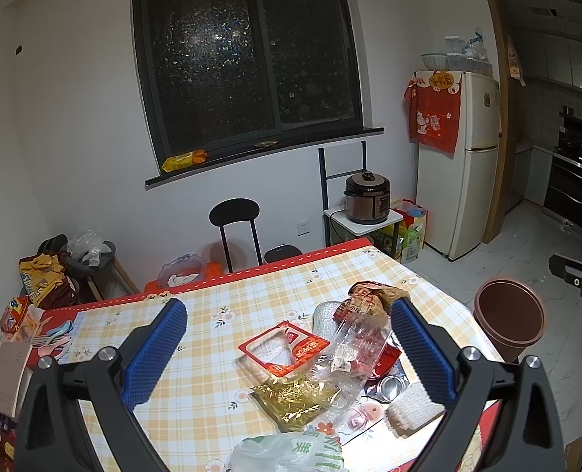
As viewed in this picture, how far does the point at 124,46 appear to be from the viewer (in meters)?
0.83

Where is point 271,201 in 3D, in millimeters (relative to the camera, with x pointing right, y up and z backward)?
(-121, 214, -1572)

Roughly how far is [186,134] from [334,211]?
1.06 meters

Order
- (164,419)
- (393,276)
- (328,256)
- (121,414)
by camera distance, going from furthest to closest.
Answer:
(328,256) > (393,276) > (164,419) > (121,414)

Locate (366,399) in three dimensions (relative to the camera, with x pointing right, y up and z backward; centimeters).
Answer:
(13.8, -29.9, -38.3)

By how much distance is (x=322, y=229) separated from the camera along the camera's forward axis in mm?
1829

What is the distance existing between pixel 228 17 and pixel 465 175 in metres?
1.76

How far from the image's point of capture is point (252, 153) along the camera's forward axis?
54.72 inches

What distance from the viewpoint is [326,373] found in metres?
0.41

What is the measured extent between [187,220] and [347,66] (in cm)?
149.5

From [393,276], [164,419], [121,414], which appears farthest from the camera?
[393,276]

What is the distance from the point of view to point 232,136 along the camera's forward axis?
1.41 m

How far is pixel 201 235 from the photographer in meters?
1.48

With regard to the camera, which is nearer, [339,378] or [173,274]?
[339,378]

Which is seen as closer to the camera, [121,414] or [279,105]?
[121,414]

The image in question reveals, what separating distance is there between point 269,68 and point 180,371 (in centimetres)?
155.5

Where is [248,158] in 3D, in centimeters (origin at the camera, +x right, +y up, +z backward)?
(-23.8, 44.0, -139.4)

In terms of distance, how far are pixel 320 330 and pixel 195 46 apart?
4.951 feet

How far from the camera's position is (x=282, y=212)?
1.64 m

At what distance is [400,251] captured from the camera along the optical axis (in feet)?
5.83

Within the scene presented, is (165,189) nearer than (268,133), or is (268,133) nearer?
(165,189)

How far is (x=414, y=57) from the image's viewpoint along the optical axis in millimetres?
1451

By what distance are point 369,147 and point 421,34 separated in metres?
1.16
